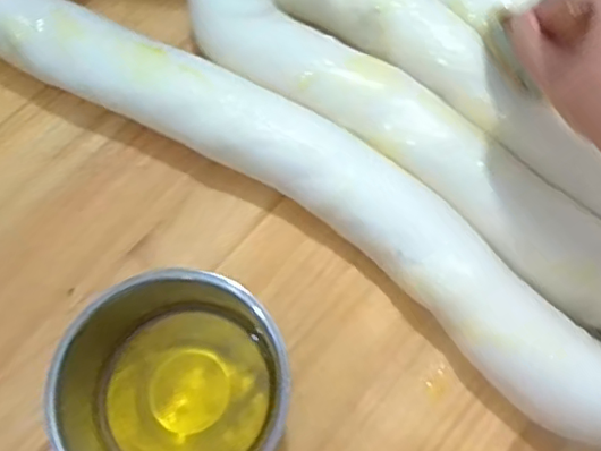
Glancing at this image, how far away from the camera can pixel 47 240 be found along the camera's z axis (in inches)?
18.79

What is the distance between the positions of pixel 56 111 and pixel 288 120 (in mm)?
191

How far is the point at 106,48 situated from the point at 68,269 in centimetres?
16.0

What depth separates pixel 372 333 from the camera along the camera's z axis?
18.59 inches

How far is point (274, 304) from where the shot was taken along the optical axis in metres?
0.475

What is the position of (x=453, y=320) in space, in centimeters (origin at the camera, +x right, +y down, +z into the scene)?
(10.1, 6.2, 43.4)

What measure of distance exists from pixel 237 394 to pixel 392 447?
0.110 meters

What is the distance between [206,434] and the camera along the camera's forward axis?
445 mm

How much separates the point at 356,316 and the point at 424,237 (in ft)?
0.262

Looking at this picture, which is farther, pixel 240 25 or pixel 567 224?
pixel 240 25

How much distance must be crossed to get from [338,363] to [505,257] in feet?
0.452

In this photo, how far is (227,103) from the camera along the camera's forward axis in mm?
459

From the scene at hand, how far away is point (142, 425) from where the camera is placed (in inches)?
17.68

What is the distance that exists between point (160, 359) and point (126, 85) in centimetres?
19.2

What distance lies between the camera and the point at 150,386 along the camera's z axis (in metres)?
0.451

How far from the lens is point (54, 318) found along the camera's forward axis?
0.473m

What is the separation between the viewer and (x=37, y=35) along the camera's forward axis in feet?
1.547

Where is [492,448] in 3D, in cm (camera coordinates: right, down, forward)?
(13.0, 14.9, 44.8)

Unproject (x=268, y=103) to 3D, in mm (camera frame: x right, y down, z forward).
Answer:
(-23, -87, 460)

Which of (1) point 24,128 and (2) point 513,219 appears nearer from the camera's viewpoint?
(2) point 513,219
